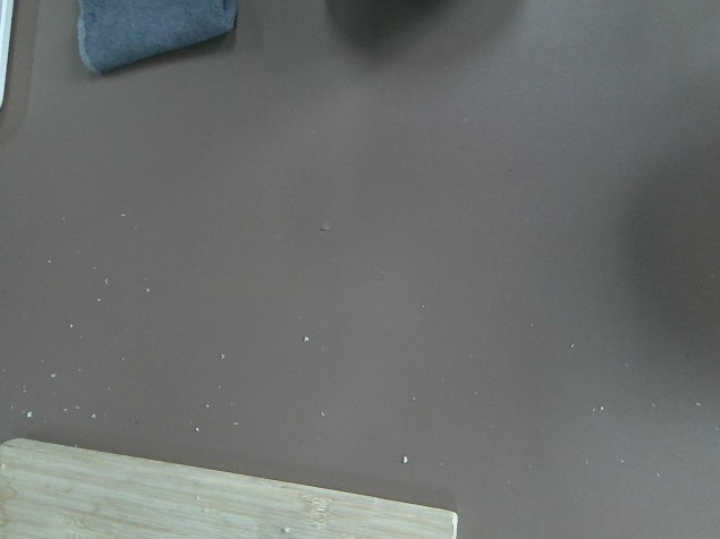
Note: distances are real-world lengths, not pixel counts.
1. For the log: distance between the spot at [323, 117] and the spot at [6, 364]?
31.2 cm.
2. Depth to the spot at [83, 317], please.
39.5 cm.
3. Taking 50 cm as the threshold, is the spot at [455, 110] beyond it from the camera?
No.
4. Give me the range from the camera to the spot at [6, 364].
40.9 cm.
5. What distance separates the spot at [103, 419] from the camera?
38.6 cm.
